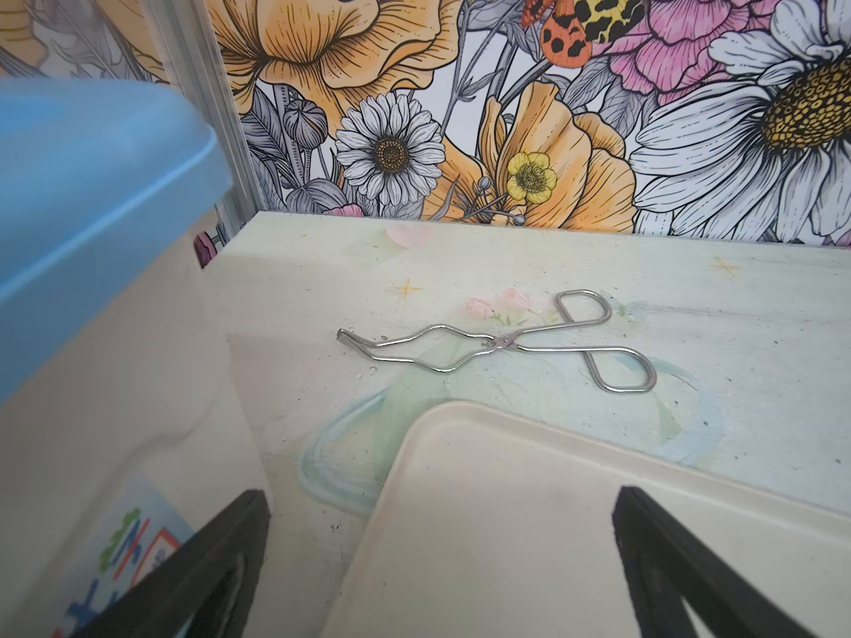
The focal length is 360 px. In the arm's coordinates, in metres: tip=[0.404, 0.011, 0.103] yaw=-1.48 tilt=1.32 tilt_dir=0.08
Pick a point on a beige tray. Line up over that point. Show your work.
Beige tray: pixel (486, 554)
Going straight down, the gripper lands at: (440, 606)
Offset right in the picture ≈ 0.022 m
Offset up in the picture ≈ 0.019 m
Picture right, in the arm's axes = (cos(yaw), sin(yaw)) = (cos(-1.48), sin(-1.48)) = (0.091, -0.996)
Picture up, in the arm's axes = (-sin(yaw), cos(yaw)) = (0.996, 0.091)
Move = offset right × picture right + offset up × picture up = 0.022 × (0.091, -0.996) + 0.019 × (0.996, 0.091) = (0.021, -0.020) m
Goal = tip + move = (0.404, 0.011) + (0.021, -0.020) = (0.425, -0.009) m
Length of the move = √(0.021² + (-0.020)²) = 0.029 m
Lined up before the move (within 0.02 m)? 0.029 ≥ 0.02, so no
